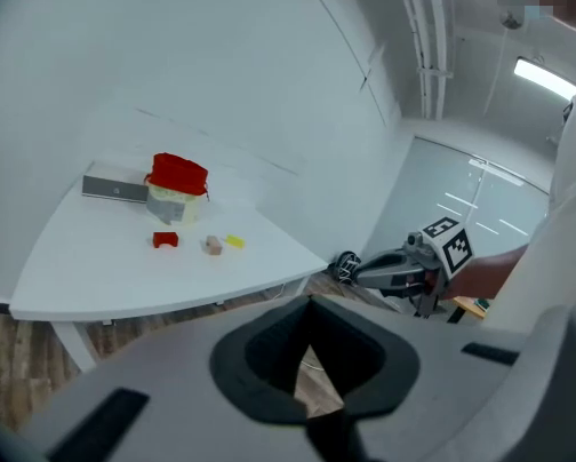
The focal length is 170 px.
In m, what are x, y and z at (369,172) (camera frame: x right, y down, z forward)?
(1.029, -0.739, 1.944)

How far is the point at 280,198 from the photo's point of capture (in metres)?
1.170

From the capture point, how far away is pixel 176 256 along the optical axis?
0.398m

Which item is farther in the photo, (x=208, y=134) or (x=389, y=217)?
(x=389, y=217)

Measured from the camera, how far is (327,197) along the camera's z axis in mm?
1543

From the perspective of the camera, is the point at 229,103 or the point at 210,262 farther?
the point at 229,103

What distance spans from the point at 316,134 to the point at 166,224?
1.051 metres

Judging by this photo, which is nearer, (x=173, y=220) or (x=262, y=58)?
(x=173, y=220)

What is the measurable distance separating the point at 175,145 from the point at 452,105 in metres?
3.295

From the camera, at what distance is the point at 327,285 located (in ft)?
6.847

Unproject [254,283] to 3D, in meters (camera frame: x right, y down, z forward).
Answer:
(-0.087, 0.134, 0.439)

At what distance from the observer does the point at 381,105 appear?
1.435m

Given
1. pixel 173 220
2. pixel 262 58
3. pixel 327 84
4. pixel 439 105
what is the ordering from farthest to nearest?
pixel 439 105 > pixel 327 84 > pixel 262 58 > pixel 173 220

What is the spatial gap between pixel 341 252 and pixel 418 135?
2.102 m

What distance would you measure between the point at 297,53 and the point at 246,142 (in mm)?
602

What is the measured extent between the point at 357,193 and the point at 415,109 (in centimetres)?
174.0

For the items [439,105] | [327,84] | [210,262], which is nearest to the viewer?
[210,262]

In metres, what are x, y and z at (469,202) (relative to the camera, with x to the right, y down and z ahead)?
(2.290, -0.300, 1.489)

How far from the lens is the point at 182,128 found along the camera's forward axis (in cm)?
59.3

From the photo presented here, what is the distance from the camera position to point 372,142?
1.650 m

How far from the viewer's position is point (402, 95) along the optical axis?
1670 millimetres

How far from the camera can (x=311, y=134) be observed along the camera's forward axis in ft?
3.462

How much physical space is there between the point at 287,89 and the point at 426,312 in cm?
110.4
